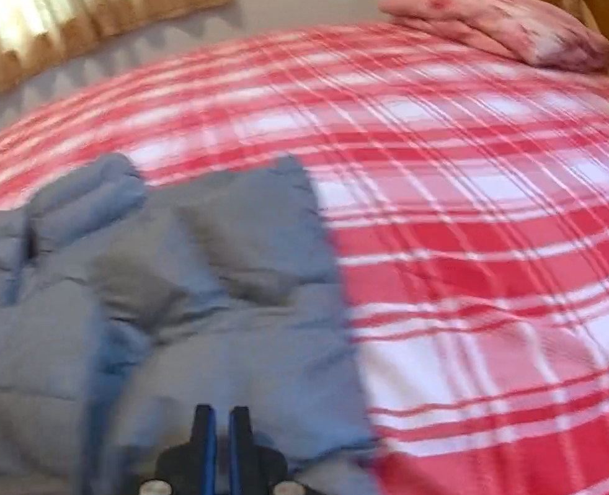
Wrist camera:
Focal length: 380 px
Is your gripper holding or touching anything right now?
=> My gripper doesn't appear to be holding anything, though its fingers are over the grey padded item and I can't tell whether they touch it.
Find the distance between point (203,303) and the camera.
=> 17.1 centimeters
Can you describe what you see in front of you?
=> I see a grey padded garment lying on a bed with a red and white plaid cover, with folded pink fabric at the far right, a curtain at the top left, and my dark gripper fingers at the bottom.
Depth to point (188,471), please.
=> 7.5 centimeters
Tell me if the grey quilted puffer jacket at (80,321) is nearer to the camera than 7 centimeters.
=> No
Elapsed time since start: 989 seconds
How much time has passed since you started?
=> 989 seconds have passed since I started.
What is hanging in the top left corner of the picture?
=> A yellowish-brown curtain
